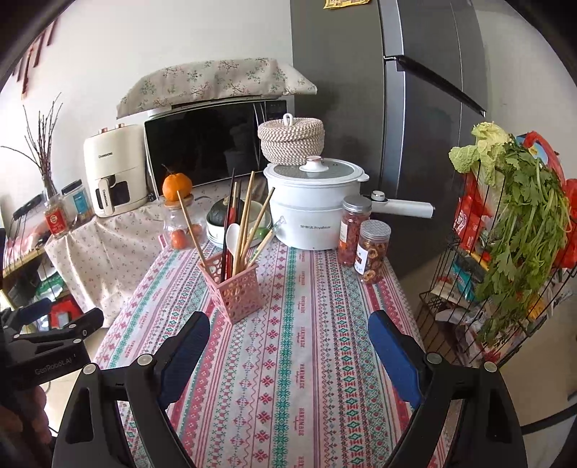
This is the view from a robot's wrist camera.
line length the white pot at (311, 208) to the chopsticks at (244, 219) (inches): 6.7
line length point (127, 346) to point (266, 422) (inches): 11.1
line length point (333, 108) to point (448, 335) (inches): 30.8
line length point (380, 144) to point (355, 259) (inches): 14.2
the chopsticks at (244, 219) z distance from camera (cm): 31.6
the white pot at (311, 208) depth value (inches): 17.3
